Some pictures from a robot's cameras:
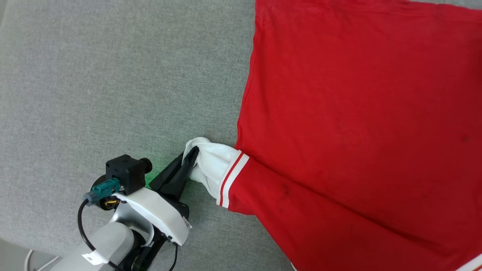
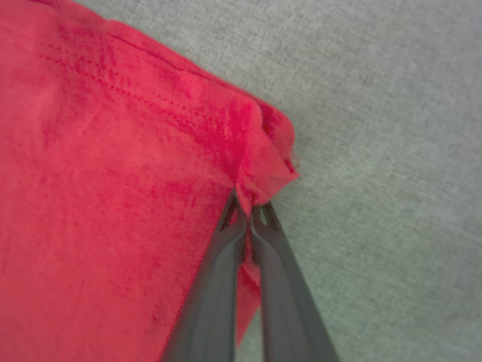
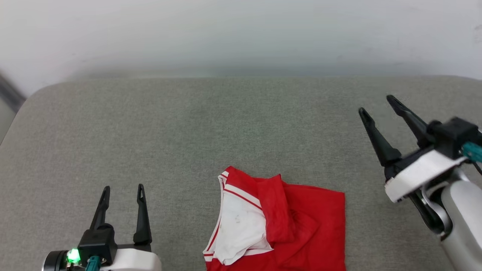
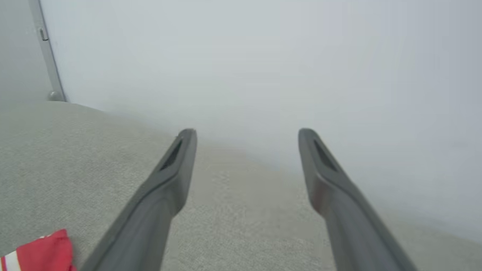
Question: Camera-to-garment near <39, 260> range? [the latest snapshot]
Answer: 24.7 cm

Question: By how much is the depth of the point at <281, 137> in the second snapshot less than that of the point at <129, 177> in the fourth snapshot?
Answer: 28.7 cm

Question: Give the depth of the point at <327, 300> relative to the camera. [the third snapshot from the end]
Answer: 11.6 cm

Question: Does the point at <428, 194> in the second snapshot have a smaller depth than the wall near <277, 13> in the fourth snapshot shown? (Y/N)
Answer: Y

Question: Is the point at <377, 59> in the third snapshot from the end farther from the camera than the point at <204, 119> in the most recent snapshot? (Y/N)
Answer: N

